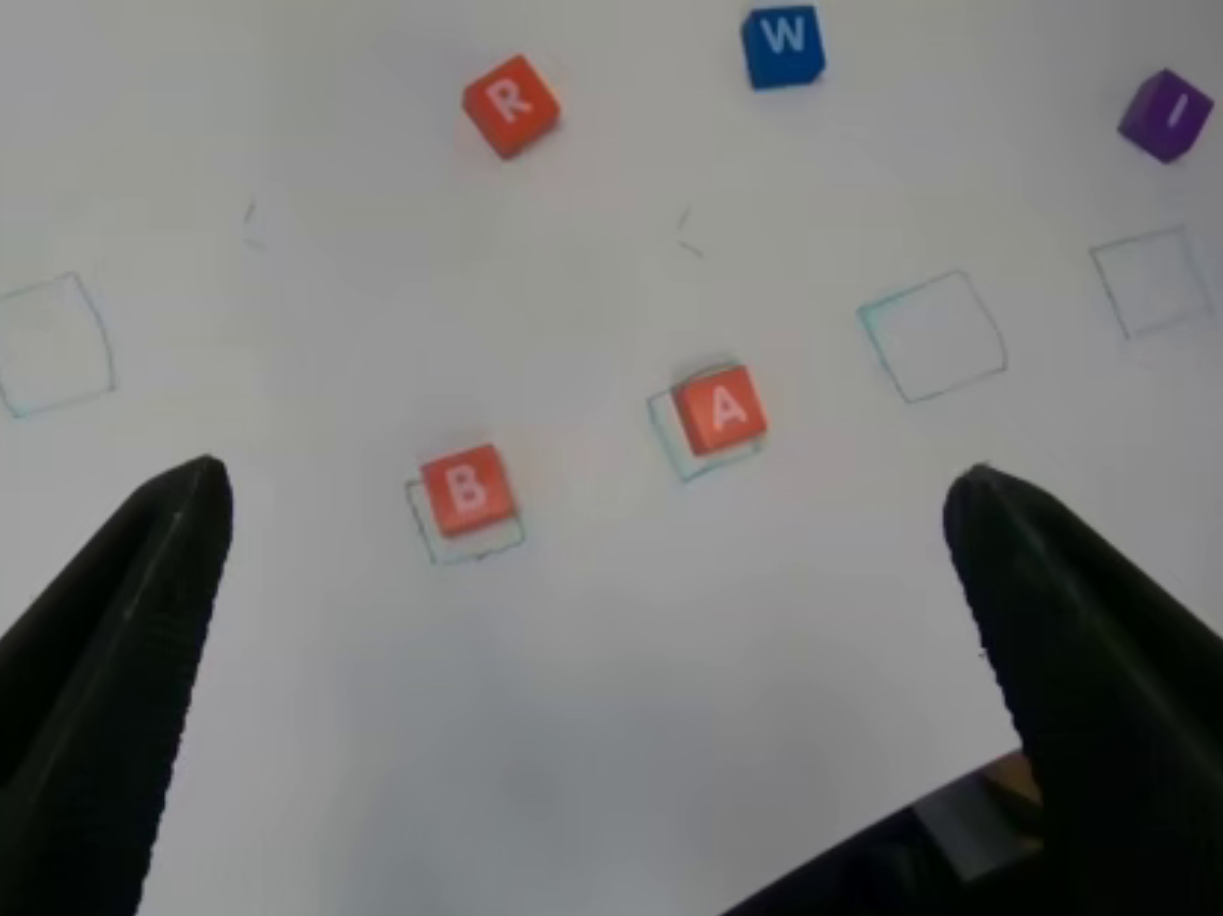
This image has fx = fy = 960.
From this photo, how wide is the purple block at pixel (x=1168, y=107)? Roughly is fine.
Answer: ~3 centimetres.
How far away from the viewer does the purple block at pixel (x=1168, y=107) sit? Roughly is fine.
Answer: ~44 centimetres.
